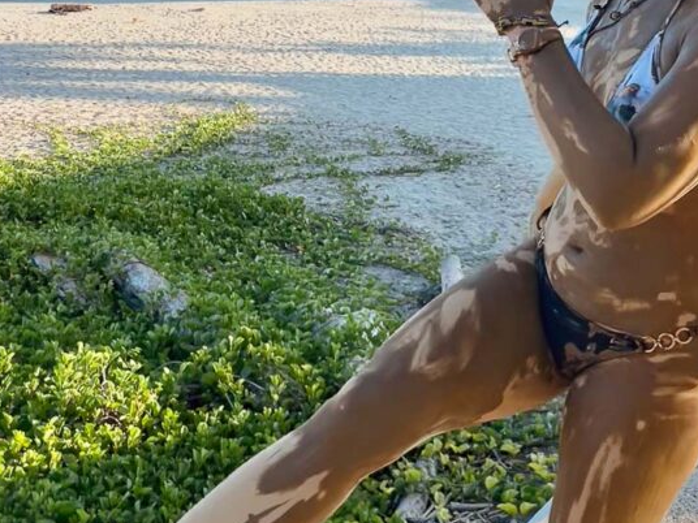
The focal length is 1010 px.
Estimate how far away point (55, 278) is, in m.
5.33
